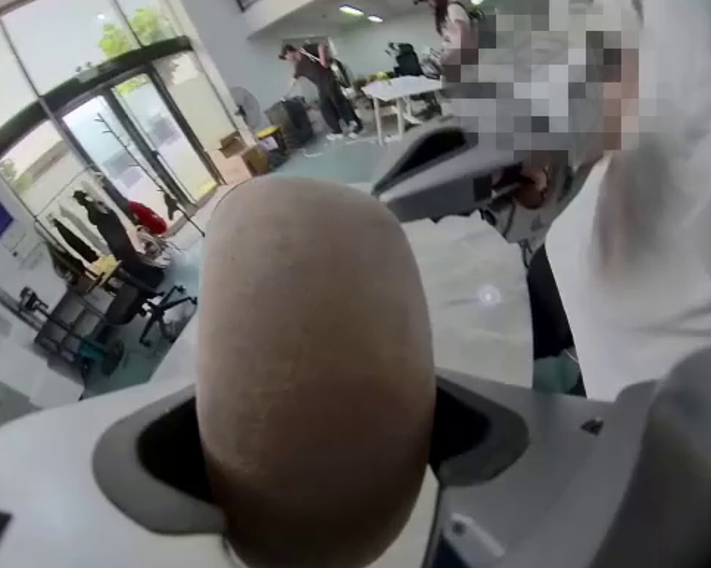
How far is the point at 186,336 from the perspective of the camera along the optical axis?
1.457 feet

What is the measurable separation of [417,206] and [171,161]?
4.205m

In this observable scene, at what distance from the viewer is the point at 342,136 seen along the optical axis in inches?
133.22

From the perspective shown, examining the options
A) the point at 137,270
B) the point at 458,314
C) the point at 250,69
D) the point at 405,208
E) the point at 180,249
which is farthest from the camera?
the point at 250,69

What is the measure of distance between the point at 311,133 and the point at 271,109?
964 mm

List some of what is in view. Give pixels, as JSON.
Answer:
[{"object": "case", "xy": [317, 377]}]

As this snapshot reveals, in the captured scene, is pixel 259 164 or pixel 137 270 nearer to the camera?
pixel 137 270

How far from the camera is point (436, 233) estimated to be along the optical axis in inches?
18.19

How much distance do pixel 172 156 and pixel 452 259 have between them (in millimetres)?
4194

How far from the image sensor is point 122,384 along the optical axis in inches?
48.66

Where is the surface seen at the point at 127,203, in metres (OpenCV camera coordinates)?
(-2.952, -1.024, 1.881)

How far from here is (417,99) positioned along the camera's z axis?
9.773 ft

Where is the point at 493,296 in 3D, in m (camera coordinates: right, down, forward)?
(0.229, 0.023, 0.350)

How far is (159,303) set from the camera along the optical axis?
153.5 centimetres

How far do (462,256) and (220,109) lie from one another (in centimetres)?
505.3

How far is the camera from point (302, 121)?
3.697m

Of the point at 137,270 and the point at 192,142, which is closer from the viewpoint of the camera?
the point at 137,270

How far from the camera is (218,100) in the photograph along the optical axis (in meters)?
2.962
